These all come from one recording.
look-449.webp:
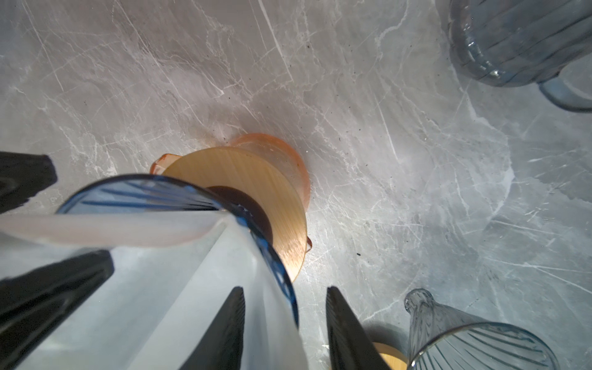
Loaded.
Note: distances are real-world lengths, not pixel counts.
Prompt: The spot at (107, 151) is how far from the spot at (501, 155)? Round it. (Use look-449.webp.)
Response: roughly 0.40 m

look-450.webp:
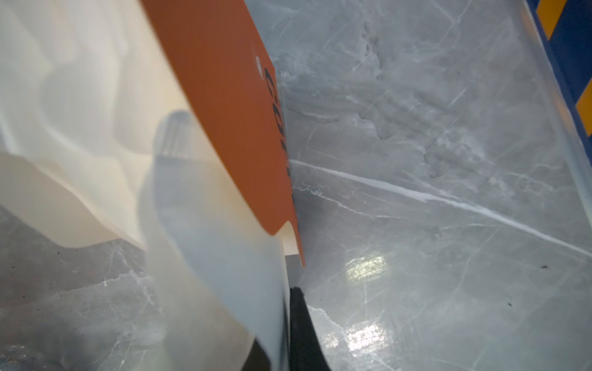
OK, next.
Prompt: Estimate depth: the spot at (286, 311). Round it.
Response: roughly 0.08 m

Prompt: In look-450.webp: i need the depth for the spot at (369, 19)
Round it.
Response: roughly 0.15 m

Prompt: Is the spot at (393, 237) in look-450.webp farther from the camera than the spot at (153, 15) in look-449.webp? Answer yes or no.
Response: no

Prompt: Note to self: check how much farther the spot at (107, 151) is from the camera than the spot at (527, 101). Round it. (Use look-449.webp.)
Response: roughly 0.04 m

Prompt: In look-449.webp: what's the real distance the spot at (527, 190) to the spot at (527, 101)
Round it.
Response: roughly 0.08 m

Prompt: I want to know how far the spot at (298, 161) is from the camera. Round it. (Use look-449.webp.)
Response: roughly 0.21 m

